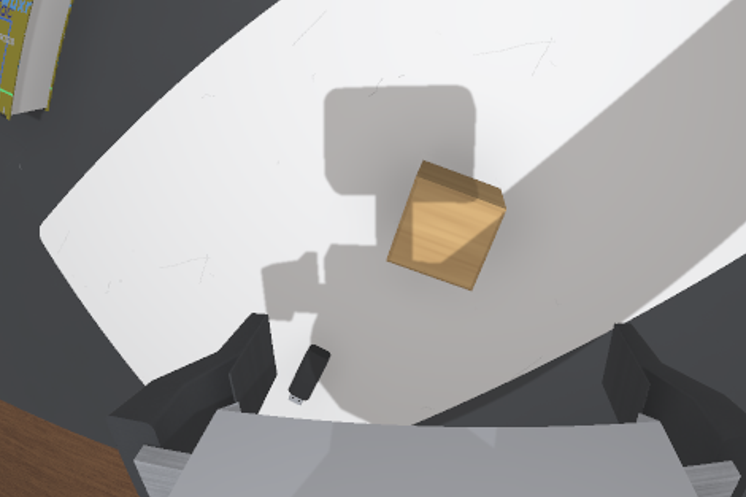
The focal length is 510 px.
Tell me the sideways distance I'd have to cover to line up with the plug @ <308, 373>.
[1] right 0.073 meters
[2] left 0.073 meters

2

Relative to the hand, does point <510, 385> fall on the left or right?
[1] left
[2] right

2

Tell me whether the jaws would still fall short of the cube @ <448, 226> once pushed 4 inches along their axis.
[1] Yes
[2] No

2

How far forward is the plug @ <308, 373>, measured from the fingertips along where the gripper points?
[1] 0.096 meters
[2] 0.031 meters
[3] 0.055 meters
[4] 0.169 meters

1

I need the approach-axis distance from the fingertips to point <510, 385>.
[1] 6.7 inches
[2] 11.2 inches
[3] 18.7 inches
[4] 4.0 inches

4

